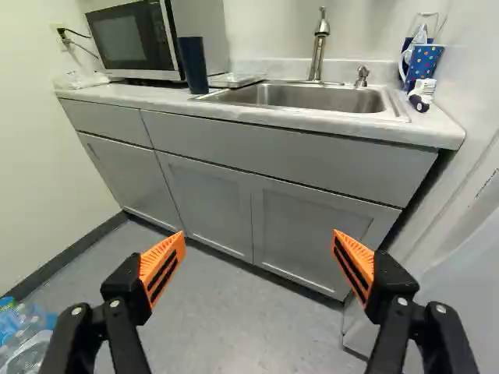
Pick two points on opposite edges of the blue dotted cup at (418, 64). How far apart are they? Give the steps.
Real size ≈ 8.4 cm
Edge pixels: (411, 59), (432, 74)
Size in the image = √((432 − 411)² + (74 − 59)²) = 26 px
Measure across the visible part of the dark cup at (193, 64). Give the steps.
Real size ≈ 7.4 cm
Edge pixels: (182, 66), (205, 63)
Size in the image = √((205 − 182)² + (66 − 63)²) = 23 px
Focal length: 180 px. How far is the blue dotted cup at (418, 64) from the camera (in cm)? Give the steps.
Depth = focal length × real size ÷ size in the image = 180 × 8.4 ÷ 26 = 58.2 cm
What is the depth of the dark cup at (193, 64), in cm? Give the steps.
Depth = focal length × real size ÷ size in the image = 180 × 7.4 ÷ 23 = 57.9 cm
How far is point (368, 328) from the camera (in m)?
0.56
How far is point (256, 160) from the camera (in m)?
0.55
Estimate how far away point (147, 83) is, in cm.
83.0
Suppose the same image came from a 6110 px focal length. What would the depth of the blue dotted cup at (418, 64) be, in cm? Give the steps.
Depth = focal length × real size ÷ size in the image = 6110 × 8.4 ÷ 26 = 1974.0 cm
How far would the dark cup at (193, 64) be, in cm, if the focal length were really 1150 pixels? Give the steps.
Depth = focal length × real size ÷ size in the image = 1150 × 7.4 ÷ 23 = 370.0 cm
